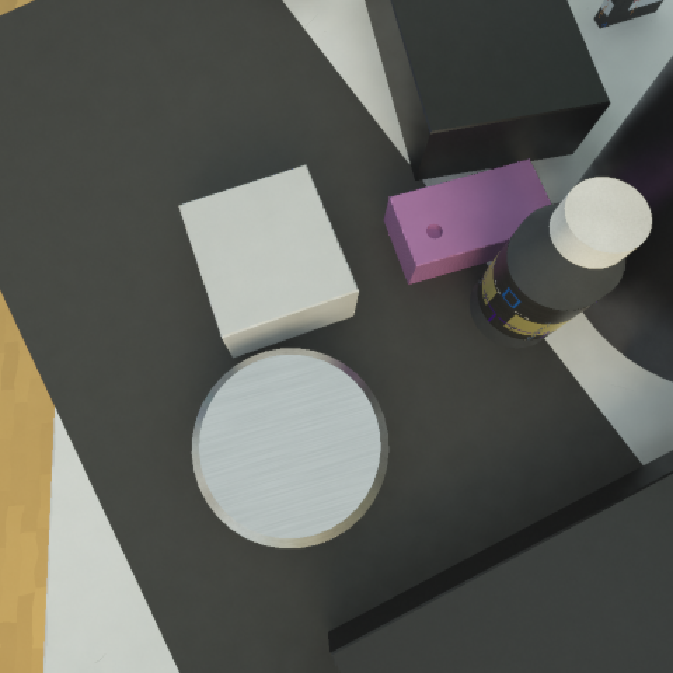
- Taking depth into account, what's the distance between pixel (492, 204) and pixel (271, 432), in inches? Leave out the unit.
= 6
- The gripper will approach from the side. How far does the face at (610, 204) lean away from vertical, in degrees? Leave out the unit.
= 90
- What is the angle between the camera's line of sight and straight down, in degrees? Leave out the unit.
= 17
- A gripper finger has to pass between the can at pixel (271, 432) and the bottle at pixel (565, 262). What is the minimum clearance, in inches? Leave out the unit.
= 3
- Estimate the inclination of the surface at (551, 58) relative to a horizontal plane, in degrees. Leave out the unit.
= 0
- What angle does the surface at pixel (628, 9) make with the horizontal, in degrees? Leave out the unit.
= 90
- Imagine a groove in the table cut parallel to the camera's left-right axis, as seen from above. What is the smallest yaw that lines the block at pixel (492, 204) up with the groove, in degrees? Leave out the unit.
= 17
